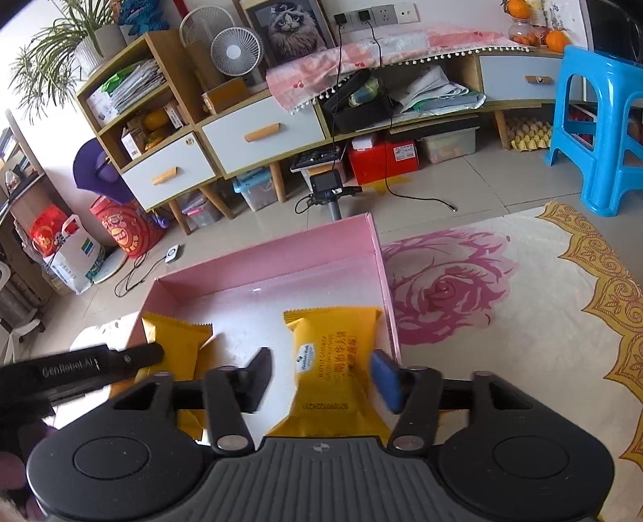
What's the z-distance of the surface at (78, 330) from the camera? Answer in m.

Its depth is about 1.071 metres.

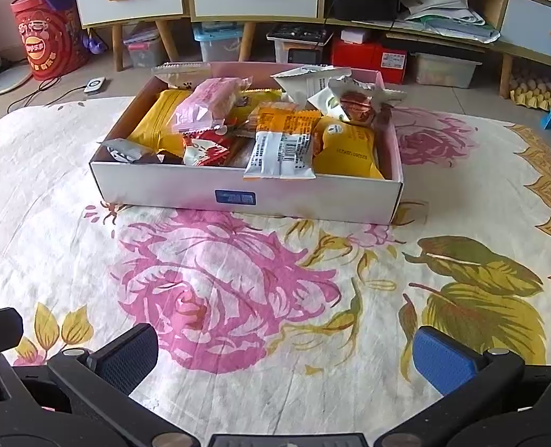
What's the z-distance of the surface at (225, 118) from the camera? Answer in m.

Its depth is about 0.336 metres.

